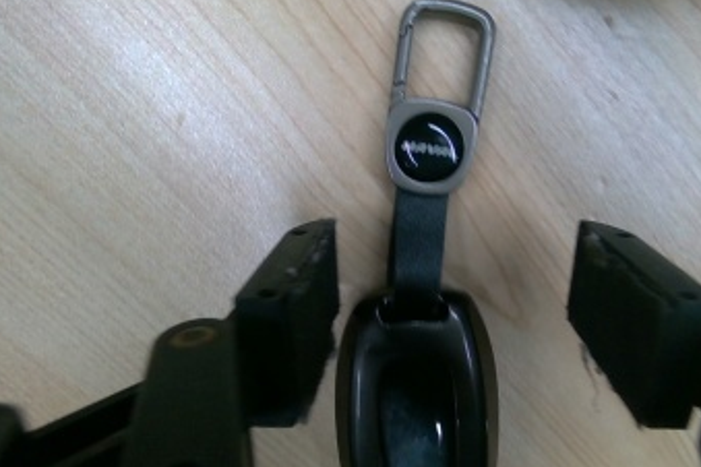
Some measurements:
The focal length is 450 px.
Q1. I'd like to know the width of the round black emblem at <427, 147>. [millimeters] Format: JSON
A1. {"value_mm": 15}

